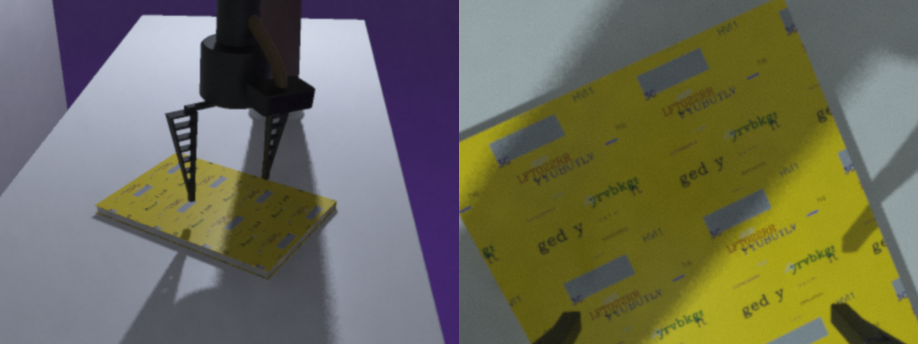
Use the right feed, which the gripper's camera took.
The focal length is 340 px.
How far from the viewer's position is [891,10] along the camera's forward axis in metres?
0.164

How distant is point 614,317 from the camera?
0.160 metres

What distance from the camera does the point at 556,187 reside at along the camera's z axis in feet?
0.498

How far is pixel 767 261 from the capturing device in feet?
0.531

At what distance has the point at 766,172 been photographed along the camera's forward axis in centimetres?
15.7

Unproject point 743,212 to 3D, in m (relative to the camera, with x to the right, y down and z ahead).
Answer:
(0.026, 0.019, 0.158)

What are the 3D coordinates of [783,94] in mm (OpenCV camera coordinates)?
(43, -35, 153)

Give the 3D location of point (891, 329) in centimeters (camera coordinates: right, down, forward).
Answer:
(10.1, 7.8, 17.0)

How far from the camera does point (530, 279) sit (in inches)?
6.12

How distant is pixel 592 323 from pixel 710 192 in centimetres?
8.1

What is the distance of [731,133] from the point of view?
6.06 inches

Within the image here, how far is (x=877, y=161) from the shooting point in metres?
0.172

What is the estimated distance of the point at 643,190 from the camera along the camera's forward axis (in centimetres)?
15.4

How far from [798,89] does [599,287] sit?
0.421ft
